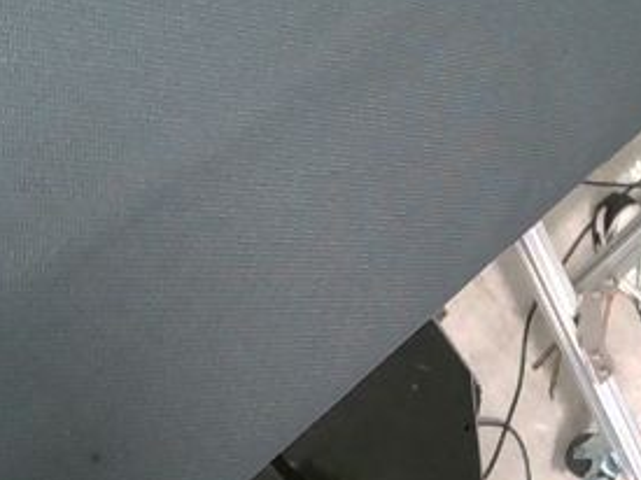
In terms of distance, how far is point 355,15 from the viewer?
21.2 cm

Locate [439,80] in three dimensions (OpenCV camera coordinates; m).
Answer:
(0.029, -0.038, 0.223)

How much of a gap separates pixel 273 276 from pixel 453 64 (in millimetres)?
70

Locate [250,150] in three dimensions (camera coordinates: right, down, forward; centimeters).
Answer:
(-1.4, -1.9, 20.0)

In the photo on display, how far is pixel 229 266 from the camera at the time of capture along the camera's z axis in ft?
0.649

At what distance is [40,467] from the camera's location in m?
0.178

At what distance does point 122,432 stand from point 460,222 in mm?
96

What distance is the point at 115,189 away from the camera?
186mm

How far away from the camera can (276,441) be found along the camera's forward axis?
203mm

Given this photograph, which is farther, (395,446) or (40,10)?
(395,446)

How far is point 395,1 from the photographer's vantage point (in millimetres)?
217

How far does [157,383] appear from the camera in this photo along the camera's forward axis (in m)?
0.190

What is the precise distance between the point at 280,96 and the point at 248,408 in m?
0.068

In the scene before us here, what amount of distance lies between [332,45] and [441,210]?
0.155 feet

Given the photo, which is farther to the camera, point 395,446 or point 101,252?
point 395,446

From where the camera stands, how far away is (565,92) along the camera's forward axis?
0.794 feet

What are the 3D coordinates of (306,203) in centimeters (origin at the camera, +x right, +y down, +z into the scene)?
(-0.3, -0.8, 20.6)

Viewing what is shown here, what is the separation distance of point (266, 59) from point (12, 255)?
0.067 metres

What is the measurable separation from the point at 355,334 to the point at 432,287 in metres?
0.024

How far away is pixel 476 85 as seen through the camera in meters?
0.228
